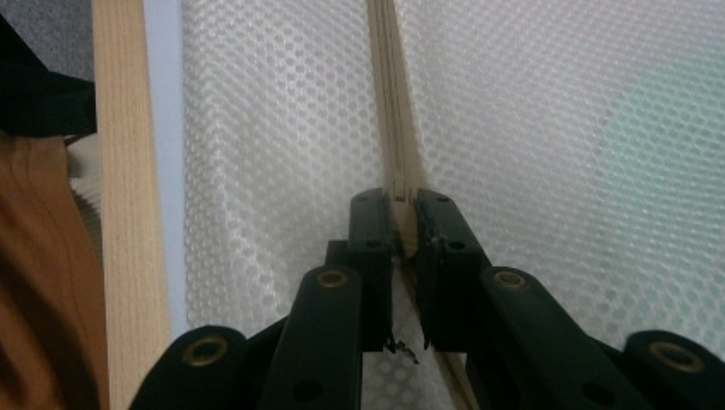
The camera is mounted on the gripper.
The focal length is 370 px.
how far the spot at x=436, y=135 from the spot at x=414, y=214
In m, please.
Answer:
0.035 m
0.3 m — is the spot at x=38, y=140 closer than that to the camera? (yes/no)
Answer:
Yes
How much deeper does the spot at x=530, y=195 sit in the image than the spot at x=414, y=214 in m?
Answer:
0.029 m
The spot at x=168, y=99 — depth in m?
Answer:
0.131 m
Distance from camera to the spot at x=324, y=164: does it exceed 0.1 m? (yes/no)
Answer:
Yes
the camera and the spot at x=286, y=72 more than 0.3 m apart? (yes/no)
Answer:
No
Along the viewing direction, how far away is the spot at x=436, y=135 in m?
Answer:
0.121 m
